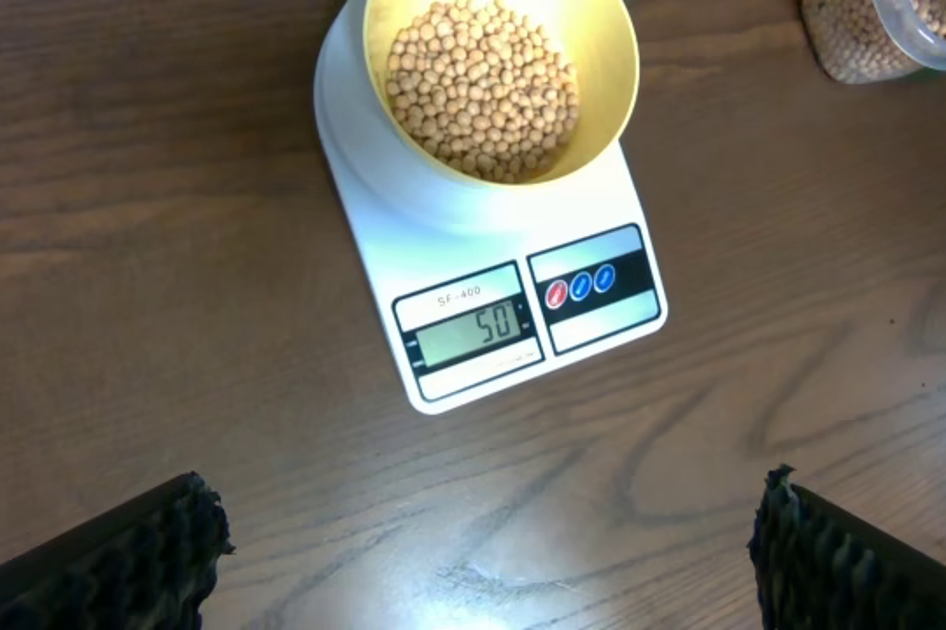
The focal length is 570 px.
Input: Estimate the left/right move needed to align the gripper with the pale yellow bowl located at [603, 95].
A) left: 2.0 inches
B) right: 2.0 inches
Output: B
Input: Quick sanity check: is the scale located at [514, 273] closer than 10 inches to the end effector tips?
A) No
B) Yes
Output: B
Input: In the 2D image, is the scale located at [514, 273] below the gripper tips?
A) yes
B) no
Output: B
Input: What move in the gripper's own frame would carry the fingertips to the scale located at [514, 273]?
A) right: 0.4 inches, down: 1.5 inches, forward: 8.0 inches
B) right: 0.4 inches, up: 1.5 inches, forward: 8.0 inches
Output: A
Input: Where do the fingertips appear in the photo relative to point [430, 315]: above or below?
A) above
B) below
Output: B
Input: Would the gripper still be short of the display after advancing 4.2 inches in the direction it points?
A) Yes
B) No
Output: A
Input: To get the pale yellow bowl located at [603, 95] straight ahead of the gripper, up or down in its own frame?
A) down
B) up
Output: B
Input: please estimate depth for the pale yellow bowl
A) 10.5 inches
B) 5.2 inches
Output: A
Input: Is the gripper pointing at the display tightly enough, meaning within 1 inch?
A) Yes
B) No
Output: B
